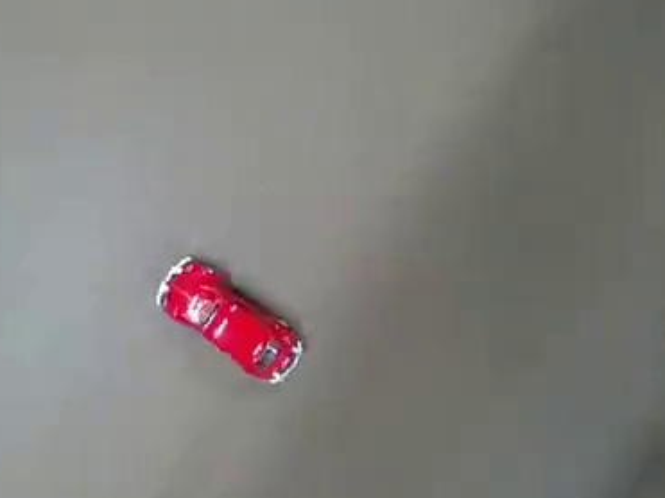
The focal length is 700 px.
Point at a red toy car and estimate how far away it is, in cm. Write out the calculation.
Pixel: (198, 296)
Endpoints: (167, 274), (295, 366)
Size in the image = √((295 − 167)² + (366 − 274)²) = 158 px
Actual size ≈ 11.9 cm
Distance = focal length × actual size ÷ size in the image = 700 × 11.9 ÷ 158 = 52.7 cm
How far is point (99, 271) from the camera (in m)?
0.533
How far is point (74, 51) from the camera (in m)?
0.504
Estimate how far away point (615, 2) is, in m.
0.495
